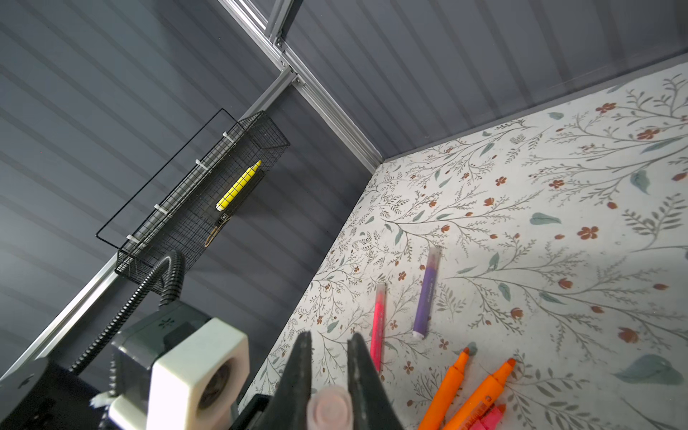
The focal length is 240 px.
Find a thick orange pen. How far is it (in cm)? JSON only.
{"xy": [445, 395], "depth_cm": 25.0}
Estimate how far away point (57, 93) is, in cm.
46.3
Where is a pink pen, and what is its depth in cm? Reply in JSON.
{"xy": [381, 290], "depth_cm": 41.8}
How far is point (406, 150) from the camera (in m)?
0.727
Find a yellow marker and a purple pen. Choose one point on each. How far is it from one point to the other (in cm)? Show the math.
Yellow marker: pixel (240, 184), depth ≈ 47.2 cm
Purple pen: pixel (433, 254), depth ≈ 37.8 cm
Difference across the image ≈ 35.8 cm
Depth difference = 47.2 - 37.8 = 9.4 cm
Total distance = √(difference across the image² + depth difference²) = √(35.8² + 9.4²) = 37.0 cm
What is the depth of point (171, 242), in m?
0.543
